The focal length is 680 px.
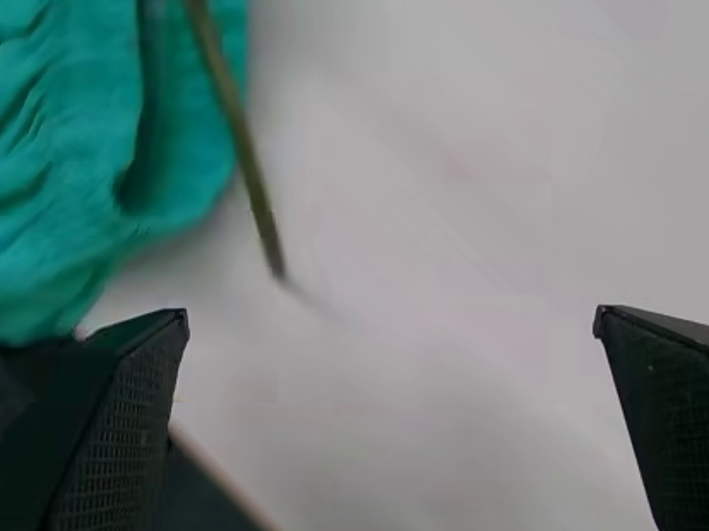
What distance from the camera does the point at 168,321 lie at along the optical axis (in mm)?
97

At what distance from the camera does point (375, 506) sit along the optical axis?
17.6 cm

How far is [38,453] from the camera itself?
0.204 feet

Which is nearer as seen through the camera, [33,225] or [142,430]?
[142,430]

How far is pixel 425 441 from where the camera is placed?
18.0cm

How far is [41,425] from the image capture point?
66 mm

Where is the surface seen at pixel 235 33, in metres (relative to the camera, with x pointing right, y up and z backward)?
(-0.033, 0.065, -0.188)

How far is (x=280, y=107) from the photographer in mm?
189

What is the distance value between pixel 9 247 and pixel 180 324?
0.084 meters

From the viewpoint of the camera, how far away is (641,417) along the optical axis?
3.62 inches

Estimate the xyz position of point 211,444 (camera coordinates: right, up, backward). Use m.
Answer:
(-0.036, -0.045, -0.170)

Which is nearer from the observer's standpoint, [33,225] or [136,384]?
[136,384]

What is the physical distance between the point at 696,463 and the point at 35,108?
0.518 feet

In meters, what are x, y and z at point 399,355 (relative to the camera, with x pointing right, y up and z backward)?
(0.012, -0.024, -0.185)

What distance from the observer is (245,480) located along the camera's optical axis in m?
0.171

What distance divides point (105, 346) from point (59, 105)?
108mm

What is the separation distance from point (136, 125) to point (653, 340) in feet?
0.424

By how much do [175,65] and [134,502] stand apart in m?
0.136

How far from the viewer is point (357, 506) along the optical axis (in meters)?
0.175

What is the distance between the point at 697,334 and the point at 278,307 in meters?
0.113
